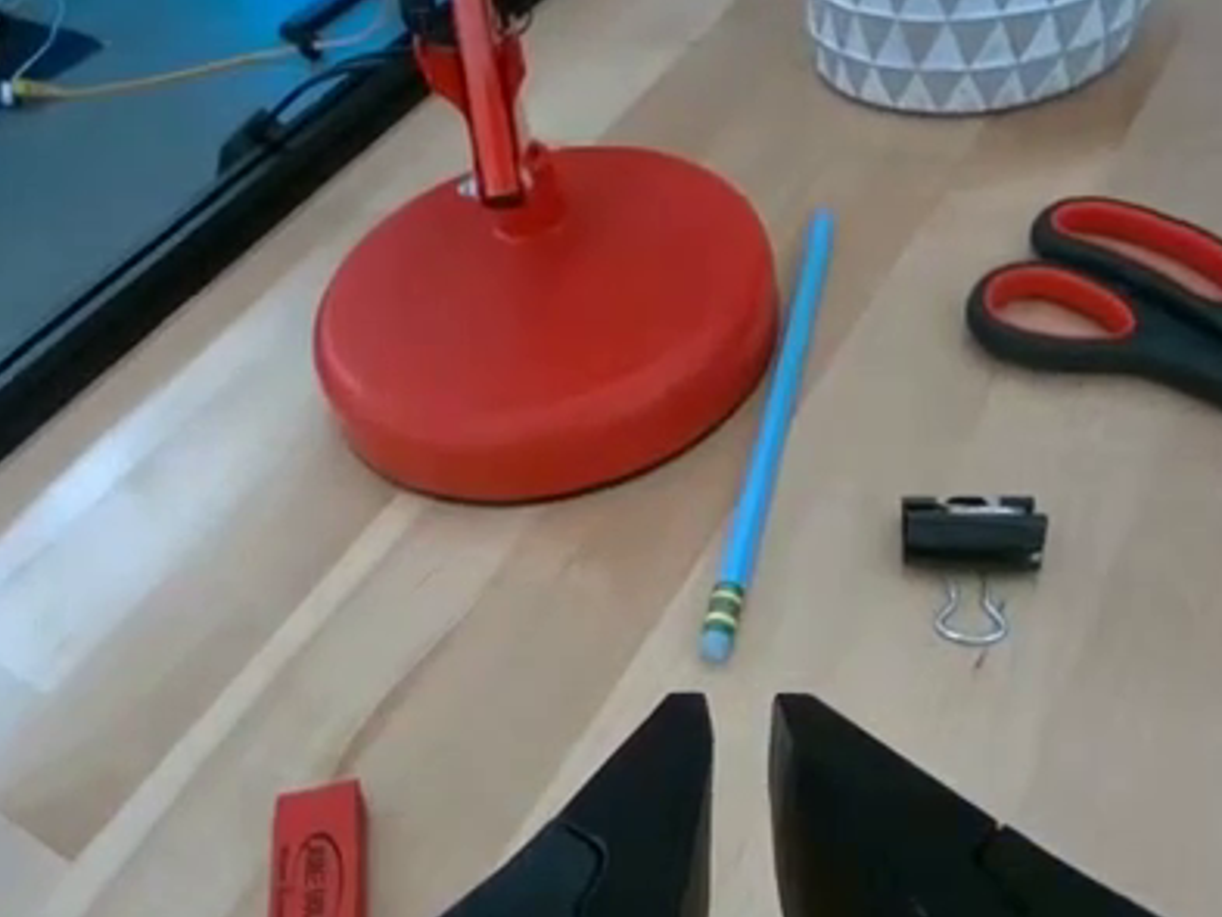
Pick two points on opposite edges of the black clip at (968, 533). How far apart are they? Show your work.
True size ≈ 3.3 cm
Edges: (903, 533), (1046, 533)
Size in the image = 1046 - 903 = 143 px
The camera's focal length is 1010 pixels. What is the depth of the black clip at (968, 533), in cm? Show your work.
Depth = focal length · true size / size in the image = 1010 · 3.3 / 143 = 23.3 cm
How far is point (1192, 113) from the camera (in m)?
0.349
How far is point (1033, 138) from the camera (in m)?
0.354
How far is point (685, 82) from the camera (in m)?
0.417
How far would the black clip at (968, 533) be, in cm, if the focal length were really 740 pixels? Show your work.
Depth = focal length · true size / size in the image = 740 · 3.3 / 143 = 17.1 cm
